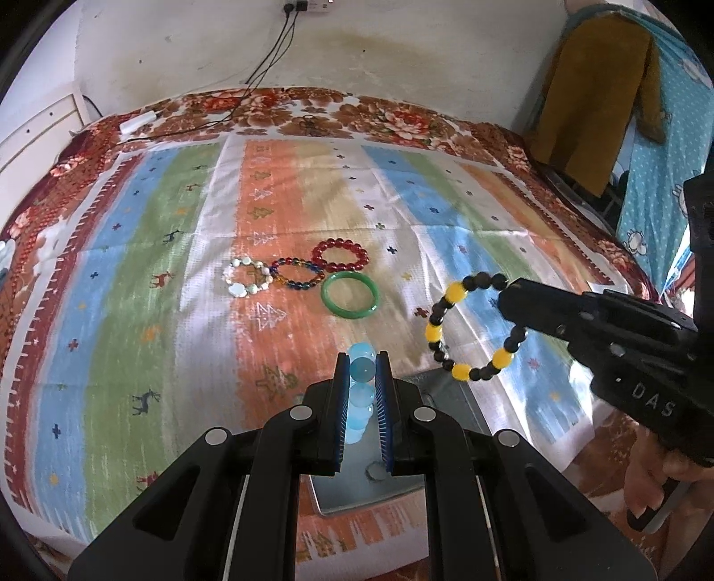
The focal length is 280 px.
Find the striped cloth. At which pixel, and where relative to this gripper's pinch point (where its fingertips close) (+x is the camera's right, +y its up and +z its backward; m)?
(178, 250), offset (-0.257, 0.097, -0.190)

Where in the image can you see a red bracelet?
(340, 255)

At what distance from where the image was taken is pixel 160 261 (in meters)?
0.300

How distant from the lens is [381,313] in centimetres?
33.5

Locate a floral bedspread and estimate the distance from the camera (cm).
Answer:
(357, 111), 82.1 cm

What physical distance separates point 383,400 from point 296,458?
0.035m

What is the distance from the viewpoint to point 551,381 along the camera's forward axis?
307mm

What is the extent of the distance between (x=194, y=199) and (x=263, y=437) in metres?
0.480

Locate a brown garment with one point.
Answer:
[597, 98]

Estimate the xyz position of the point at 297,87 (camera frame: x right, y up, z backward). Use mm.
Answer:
(-240, 773, -788)

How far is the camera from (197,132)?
1.955 ft

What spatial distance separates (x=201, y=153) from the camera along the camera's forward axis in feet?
1.688

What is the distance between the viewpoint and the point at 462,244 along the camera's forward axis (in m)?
0.474

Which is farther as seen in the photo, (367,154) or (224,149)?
(367,154)

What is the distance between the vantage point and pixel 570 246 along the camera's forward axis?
2.093 feet

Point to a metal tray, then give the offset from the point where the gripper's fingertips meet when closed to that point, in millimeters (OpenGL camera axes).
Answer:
(451, 393), offset (75, -47, -79)

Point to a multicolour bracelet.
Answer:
[296, 273]

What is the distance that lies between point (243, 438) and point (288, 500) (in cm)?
2.9

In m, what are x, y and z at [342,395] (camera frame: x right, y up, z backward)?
(-0.007, -0.034, -0.090)

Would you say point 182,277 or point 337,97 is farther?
point 337,97

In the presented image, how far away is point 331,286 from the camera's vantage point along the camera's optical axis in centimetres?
34.8

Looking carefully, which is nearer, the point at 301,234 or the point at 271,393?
the point at 271,393

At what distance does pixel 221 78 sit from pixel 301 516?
119.3 cm
